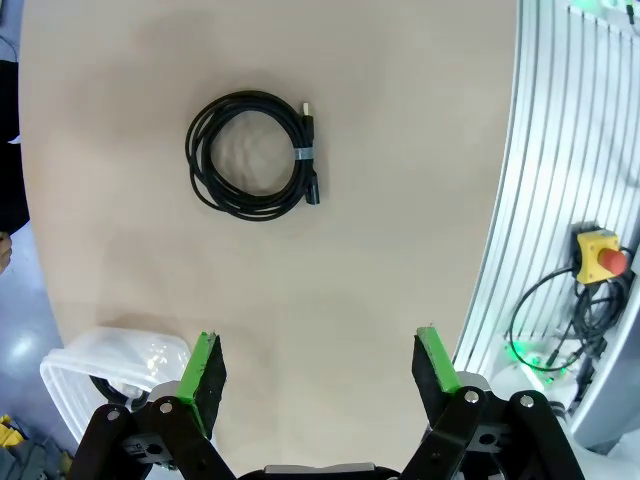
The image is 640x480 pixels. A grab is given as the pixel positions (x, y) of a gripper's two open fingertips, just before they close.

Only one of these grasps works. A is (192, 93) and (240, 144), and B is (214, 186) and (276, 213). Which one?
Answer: A

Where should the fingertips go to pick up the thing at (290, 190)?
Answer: [[211, 92], [236, 132]]

